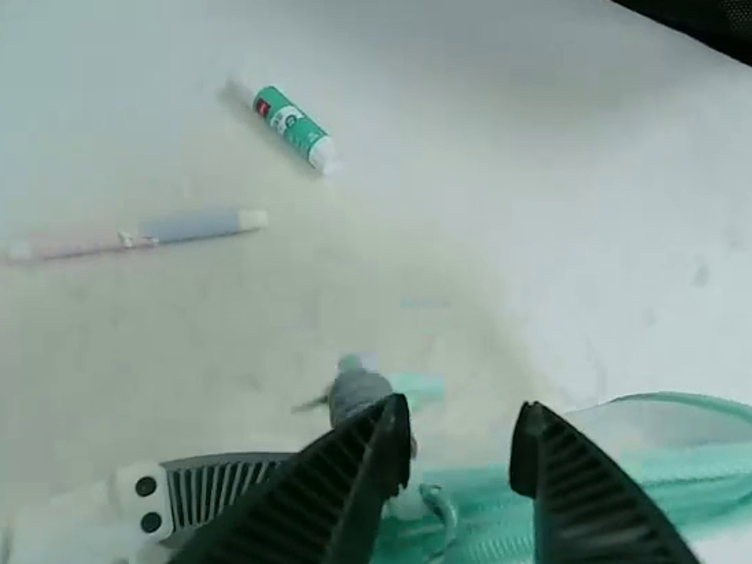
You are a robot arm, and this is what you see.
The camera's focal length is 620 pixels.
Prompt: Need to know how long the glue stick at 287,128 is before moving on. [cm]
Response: That's around 8.3 centimeters.

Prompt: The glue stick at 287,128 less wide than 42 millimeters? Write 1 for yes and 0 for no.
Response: 1

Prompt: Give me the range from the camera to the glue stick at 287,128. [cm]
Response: 35.8 centimeters or so.

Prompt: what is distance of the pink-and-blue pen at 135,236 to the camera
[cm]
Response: 34.2 centimeters or so.

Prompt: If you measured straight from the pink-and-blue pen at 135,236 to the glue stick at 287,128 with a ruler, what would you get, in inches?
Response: roughly 4.1 inches

